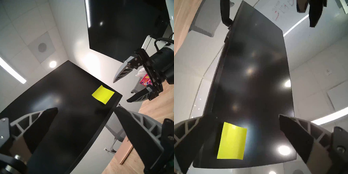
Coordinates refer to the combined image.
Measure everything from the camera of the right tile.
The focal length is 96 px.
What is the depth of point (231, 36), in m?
0.347
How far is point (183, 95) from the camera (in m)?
2.205
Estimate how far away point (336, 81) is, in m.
1.613
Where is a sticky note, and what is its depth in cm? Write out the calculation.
Pixel: (232, 141)
Endpoints: (229, 159), (236, 125)
Apparent size = sqrt((236 - 229)^2 + (159 - 125)^2) = 35 px
Physical size ≈ 7.6 cm
Distance from the camera = focal length * physical size / apparent size = 96 * 7.6 / 35 = 20.8 cm
